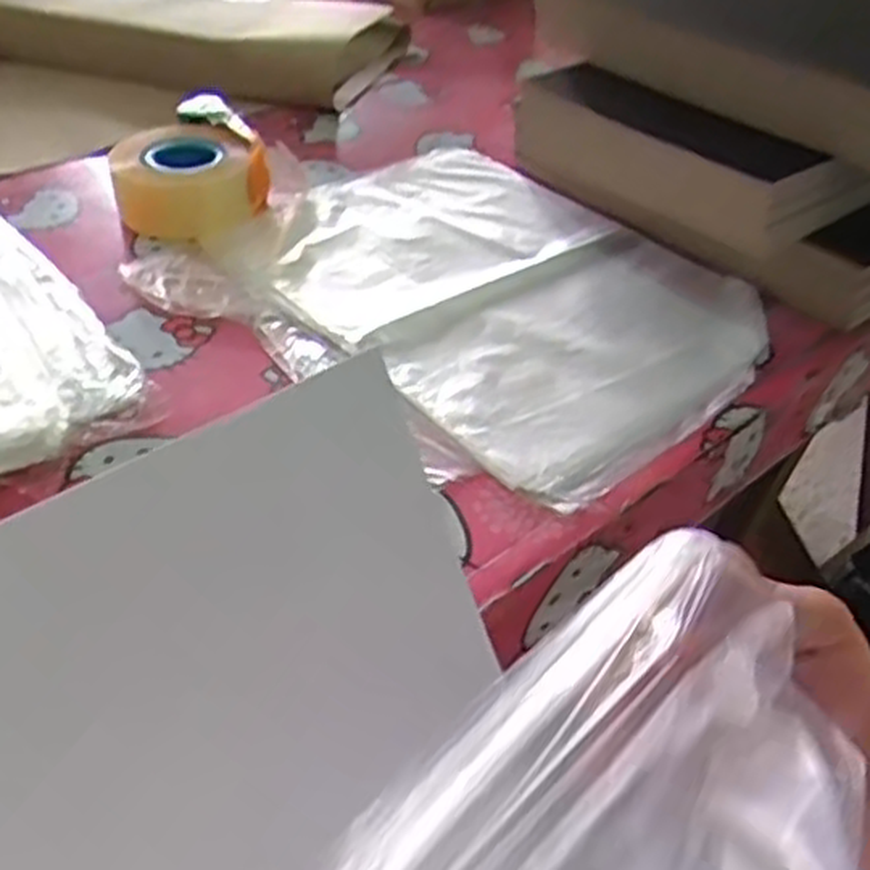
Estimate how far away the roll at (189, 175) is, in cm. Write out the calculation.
Endpoints: (111, 180), (268, 180)
True size ≈ 13.8 cm
Size in the image = 268 - 111 = 157 px
Focal length ≈ 910 px
Distance from the camera = focal length · true size / size in the image = 910 · 13.8 / 157 = 80.0 cm
